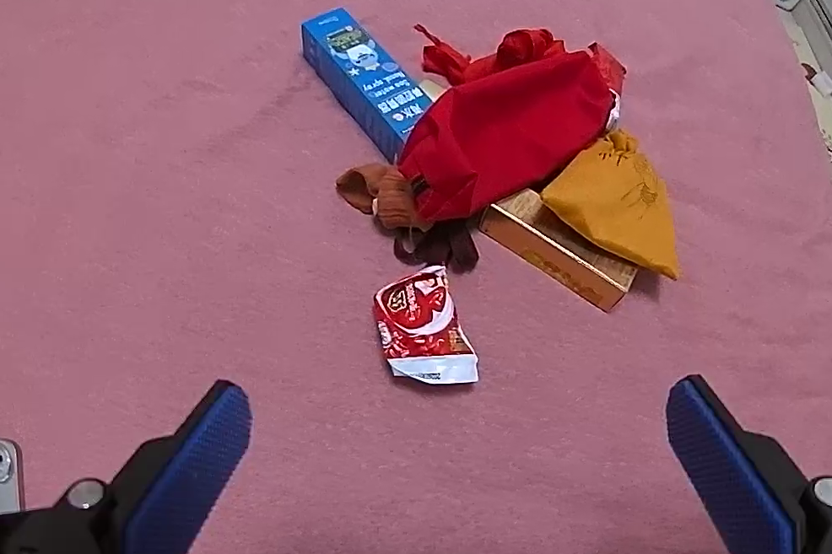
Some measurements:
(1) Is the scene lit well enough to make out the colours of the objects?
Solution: Yes, the lighting is bright enough to see the colours clearly.
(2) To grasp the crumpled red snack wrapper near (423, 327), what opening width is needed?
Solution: 0.054 m
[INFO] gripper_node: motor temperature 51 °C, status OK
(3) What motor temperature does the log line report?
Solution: The log line reports a motor temperature of 51 °C.
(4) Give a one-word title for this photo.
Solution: Clutter
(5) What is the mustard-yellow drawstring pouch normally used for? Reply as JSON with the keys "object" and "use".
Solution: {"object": "drawstring pouch", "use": "holding small items"}
